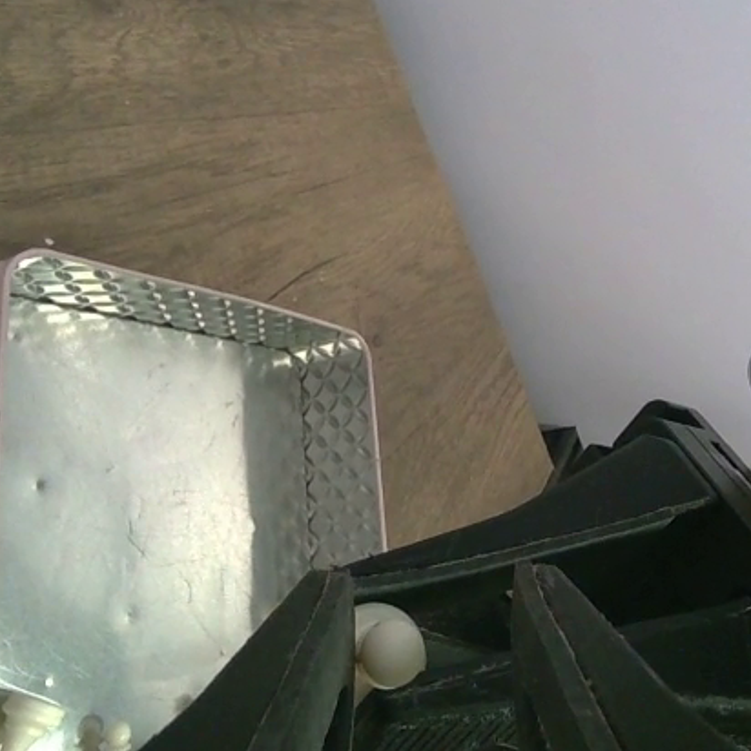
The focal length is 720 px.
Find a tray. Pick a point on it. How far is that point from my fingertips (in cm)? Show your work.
Where the fingertips would meet: pixel (434, 608), depth ≈ 9.5 cm
Tray: pixel (144, 451), depth ≈ 28.0 cm
Forward = object depth - fingertip depth = 28.0 - 9.5 = 18.5 cm
Right of the fingertips ≈ -11.3 cm
Down from the fingertips ≈ 0.6 cm
Distance = √(forward² + right² + down²) = √(18.5² + (-11.3)² + 0.6²) = 21.7 cm
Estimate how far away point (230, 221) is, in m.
0.350
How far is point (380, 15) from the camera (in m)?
0.571
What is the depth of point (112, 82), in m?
0.307
